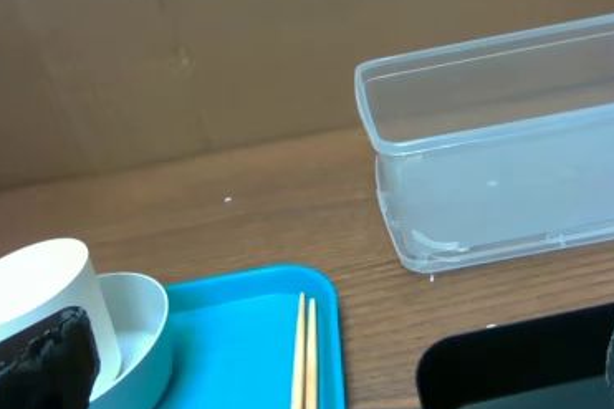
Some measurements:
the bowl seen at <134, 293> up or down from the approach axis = down
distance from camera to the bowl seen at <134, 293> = 35.3 cm
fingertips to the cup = 27.4 cm
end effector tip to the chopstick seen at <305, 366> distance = 24.8 cm
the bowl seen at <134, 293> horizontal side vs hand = left
